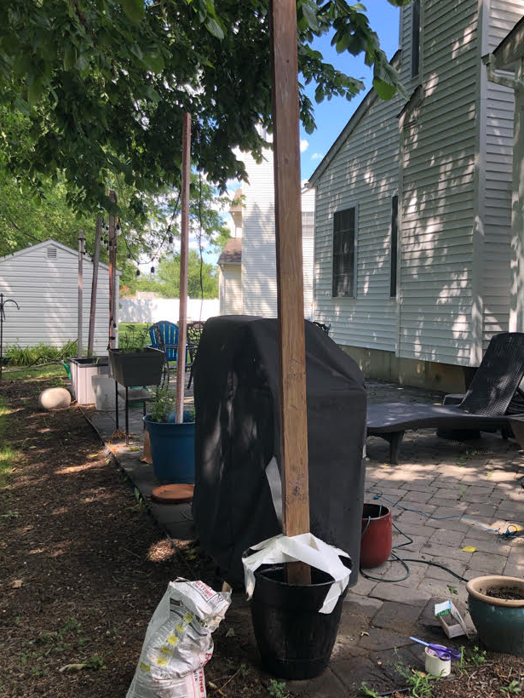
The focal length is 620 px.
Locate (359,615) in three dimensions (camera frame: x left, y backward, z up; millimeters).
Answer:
(-477, -3080, -1291)

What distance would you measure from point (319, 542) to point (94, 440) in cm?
516

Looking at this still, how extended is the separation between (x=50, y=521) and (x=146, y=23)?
3812 mm

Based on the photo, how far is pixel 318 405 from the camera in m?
2.85

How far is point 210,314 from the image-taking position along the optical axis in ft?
132

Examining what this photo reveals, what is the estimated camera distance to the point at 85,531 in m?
4.31

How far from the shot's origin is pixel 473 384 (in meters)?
6.72

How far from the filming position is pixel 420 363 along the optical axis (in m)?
10.2

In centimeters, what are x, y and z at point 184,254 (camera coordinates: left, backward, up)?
(60, -477, 73)

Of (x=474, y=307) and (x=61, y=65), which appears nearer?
(x=61, y=65)

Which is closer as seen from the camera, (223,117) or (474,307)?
(223,117)

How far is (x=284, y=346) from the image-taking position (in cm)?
242

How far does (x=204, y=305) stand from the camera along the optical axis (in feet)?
139

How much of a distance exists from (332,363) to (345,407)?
258 millimetres

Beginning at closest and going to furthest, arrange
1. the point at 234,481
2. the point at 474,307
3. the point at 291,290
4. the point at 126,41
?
1. the point at 291,290
2. the point at 234,481
3. the point at 126,41
4. the point at 474,307

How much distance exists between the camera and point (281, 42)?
238 cm

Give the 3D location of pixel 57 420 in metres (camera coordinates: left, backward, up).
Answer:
(2.71, -8.36, -0.95)

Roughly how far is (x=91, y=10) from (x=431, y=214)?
6638 millimetres

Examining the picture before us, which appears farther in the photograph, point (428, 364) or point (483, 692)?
point (428, 364)

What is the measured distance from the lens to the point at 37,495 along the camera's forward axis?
5174mm

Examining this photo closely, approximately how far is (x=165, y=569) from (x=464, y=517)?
218cm

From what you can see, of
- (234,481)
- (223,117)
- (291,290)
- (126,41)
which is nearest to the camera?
(291,290)

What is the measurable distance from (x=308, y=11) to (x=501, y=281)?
20.3 feet
